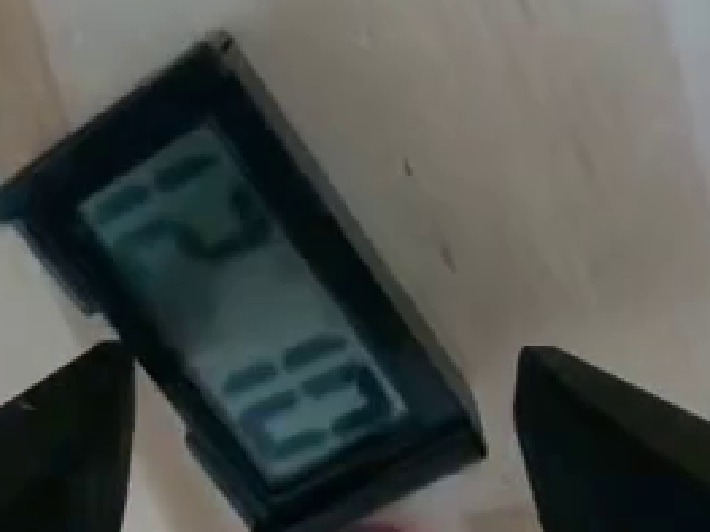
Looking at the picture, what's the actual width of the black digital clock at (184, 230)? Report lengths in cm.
3.2 cm

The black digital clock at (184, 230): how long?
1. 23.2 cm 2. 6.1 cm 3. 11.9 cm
2

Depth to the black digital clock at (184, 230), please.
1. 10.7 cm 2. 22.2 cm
1

